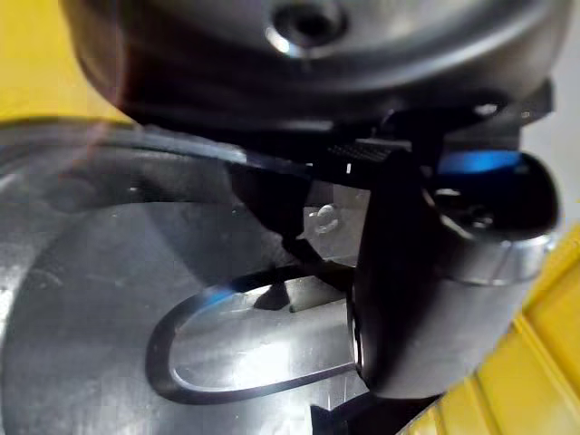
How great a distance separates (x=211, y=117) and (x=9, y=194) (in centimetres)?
5.6

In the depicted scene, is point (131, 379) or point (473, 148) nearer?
point (473, 148)

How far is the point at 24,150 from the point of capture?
0.220ft

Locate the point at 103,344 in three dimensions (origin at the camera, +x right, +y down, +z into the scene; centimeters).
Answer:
(-7.1, 3.9, 9.7)

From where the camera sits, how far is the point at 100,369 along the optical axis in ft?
0.321

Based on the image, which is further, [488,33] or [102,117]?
[102,117]

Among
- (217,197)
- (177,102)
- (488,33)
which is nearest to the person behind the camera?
(488,33)

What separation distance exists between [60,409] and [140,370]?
0.086 ft

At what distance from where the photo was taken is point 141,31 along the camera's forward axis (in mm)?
54

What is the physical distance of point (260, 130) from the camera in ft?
0.233

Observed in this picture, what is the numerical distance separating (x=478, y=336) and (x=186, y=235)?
0.301 ft

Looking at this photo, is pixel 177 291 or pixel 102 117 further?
pixel 177 291

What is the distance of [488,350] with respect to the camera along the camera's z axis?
0.219 feet

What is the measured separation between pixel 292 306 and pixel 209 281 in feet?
0.141

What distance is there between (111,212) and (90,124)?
27mm

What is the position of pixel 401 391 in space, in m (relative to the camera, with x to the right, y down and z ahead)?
(0.029, 0.046, 0.081)

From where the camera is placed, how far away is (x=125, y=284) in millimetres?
94

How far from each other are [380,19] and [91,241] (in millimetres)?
98

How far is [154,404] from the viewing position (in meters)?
0.112

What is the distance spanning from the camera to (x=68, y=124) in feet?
0.225

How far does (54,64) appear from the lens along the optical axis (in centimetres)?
6.1

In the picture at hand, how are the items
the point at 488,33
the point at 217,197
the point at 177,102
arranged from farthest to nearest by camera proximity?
the point at 217,197, the point at 177,102, the point at 488,33

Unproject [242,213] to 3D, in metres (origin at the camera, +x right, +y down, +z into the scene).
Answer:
(-0.023, -0.008, 0.102)
